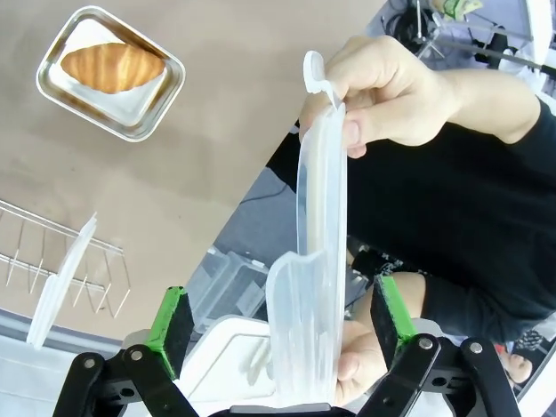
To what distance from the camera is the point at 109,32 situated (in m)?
0.353

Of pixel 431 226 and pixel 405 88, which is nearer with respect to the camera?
pixel 405 88

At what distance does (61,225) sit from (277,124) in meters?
0.412

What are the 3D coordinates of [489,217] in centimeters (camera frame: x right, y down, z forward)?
(34.7, 1.3, 45.4)

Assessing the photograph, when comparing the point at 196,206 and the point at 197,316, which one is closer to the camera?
the point at 196,206

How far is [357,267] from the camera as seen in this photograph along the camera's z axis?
252.6 cm

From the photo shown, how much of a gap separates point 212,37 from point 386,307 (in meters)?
0.467

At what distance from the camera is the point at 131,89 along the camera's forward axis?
1.355ft

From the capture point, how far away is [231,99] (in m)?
0.512

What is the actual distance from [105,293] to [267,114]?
1.452 ft

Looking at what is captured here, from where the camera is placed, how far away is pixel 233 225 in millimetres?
1846

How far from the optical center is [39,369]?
119.7cm

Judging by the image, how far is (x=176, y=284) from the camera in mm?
612

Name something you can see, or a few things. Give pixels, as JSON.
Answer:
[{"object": "clear lid", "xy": [319, 216]}]

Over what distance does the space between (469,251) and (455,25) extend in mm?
2098

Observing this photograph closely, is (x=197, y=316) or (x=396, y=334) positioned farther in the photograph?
(x=197, y=316)

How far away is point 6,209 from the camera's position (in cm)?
36.3

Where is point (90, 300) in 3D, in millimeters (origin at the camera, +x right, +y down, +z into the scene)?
(-346, 169, 512)
